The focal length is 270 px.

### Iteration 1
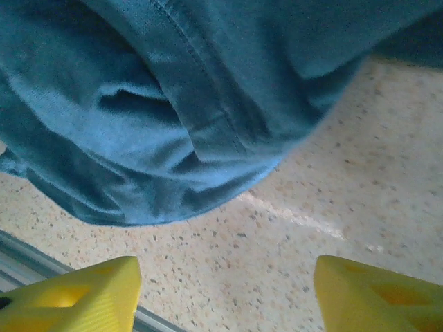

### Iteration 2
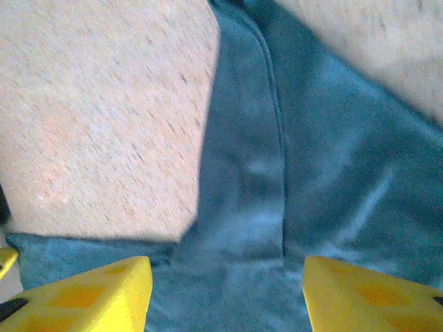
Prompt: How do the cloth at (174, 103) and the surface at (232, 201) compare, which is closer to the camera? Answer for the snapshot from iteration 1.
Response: the cloth at (174, 103)


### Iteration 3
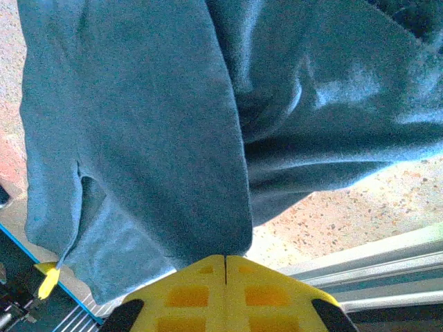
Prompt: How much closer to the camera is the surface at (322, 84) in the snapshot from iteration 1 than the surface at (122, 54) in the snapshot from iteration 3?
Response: 2.7 in

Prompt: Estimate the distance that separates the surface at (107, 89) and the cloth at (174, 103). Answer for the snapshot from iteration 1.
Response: about 1.0 in


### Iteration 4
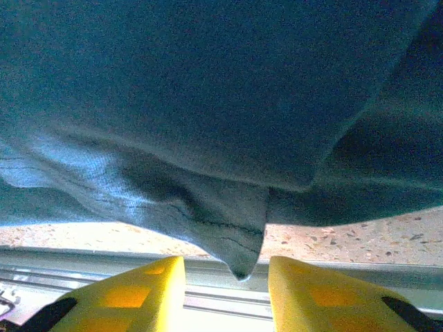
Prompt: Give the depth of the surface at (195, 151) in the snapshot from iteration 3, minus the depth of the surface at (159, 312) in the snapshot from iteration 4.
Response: 3.4 in

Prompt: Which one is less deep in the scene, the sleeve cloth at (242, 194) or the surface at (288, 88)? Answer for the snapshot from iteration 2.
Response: the surface at (288, 88)


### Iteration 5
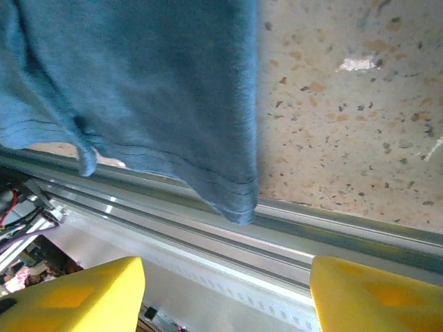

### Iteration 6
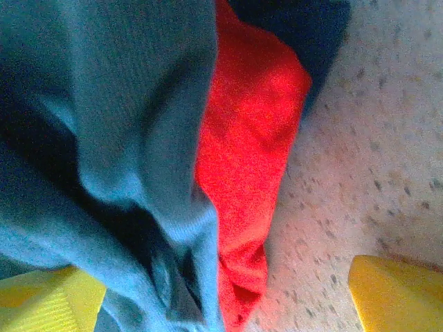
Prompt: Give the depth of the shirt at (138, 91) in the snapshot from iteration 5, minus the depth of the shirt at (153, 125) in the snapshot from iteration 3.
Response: -2.2 in

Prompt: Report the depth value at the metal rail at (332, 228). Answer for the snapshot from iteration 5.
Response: about 6.0 in

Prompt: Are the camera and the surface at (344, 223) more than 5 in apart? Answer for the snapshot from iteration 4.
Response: no

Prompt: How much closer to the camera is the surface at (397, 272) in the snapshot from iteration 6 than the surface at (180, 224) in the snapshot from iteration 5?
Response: 5.5 in

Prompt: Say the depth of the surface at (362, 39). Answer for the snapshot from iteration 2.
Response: about 5.0 in

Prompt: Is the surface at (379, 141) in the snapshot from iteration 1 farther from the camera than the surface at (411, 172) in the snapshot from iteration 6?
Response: yes

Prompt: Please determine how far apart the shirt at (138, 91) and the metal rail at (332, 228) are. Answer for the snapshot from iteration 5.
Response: about 4.9 in

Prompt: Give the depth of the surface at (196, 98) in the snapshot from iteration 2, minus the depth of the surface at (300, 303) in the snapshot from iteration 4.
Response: 4.8 in

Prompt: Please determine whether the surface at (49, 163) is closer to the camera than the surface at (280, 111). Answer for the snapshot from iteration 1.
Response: no

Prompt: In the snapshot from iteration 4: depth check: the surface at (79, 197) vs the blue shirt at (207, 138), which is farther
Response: the surface at (79, 197)

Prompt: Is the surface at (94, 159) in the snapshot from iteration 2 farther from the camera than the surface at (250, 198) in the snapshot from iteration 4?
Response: yes

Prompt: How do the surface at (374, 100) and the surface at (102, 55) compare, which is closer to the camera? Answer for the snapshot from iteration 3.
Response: the surface at (374, 100)

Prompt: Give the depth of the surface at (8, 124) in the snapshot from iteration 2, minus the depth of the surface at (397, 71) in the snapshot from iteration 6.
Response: 10.6 in

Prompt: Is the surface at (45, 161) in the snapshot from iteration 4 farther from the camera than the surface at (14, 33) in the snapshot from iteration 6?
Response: yes

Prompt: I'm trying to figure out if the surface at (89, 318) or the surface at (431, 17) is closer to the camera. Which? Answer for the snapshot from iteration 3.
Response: the surface at (431, 17)

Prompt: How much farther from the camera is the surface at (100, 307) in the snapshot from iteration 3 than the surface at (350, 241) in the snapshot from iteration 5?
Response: 19.2 in

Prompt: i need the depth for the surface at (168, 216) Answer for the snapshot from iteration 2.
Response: about 9.0 in

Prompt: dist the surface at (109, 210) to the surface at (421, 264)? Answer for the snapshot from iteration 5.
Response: about 10.4 in

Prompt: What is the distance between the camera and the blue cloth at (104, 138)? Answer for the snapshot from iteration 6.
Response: about 2.3 in

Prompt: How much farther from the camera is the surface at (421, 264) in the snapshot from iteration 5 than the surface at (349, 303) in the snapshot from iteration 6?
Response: 1.1 in

